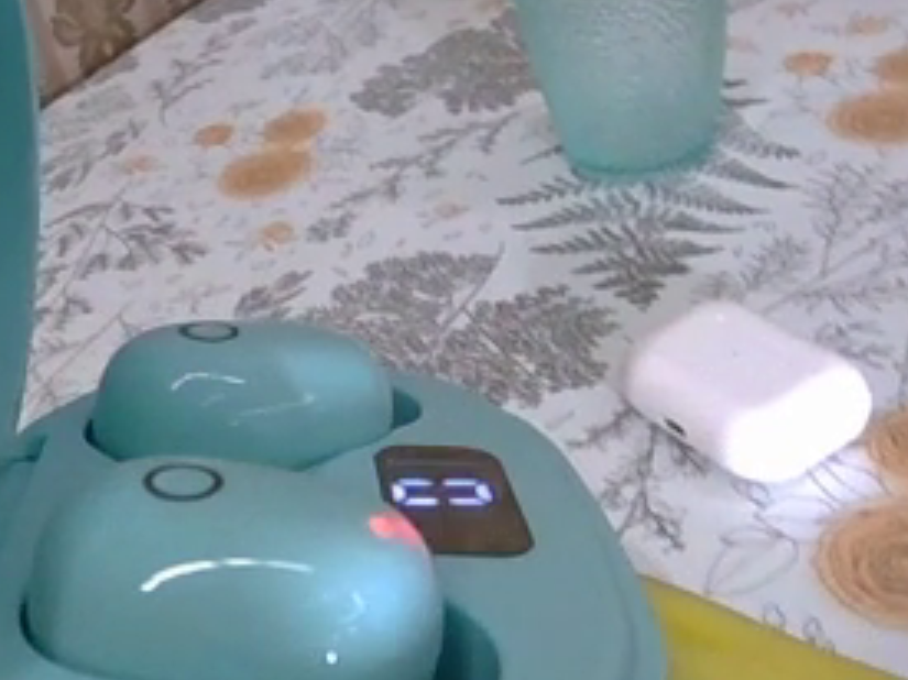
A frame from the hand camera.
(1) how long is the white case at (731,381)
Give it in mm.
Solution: 57 mm, roughly.
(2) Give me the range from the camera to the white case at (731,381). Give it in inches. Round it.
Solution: Its depth is about 13 in.
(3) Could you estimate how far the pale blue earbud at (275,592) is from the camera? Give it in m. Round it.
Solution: The pale blue earbud at (275,592) sits about 0.06 m away.
